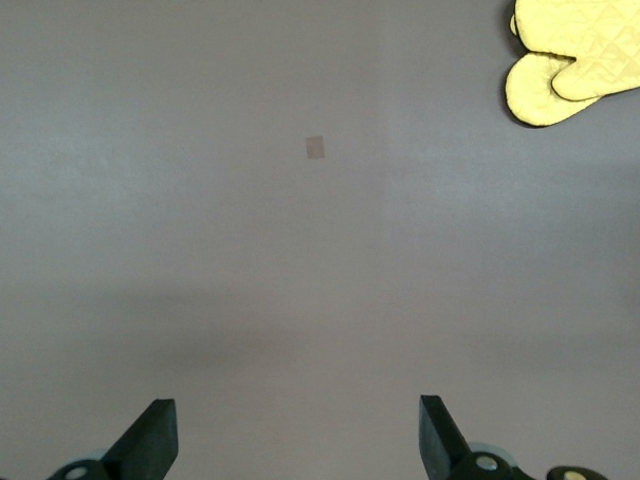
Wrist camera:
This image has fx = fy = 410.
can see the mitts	Y.
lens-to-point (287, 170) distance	0.57m.
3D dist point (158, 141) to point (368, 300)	0.37m.
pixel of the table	(303, 257)
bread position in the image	No bread visible.
